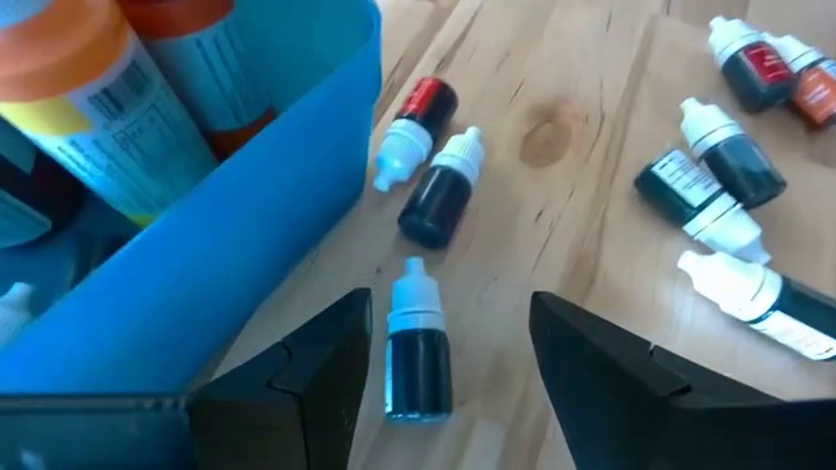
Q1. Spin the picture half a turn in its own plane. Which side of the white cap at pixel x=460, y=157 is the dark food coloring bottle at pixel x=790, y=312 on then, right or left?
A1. Left.

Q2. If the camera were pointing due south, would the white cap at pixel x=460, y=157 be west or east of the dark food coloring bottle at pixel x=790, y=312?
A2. East.

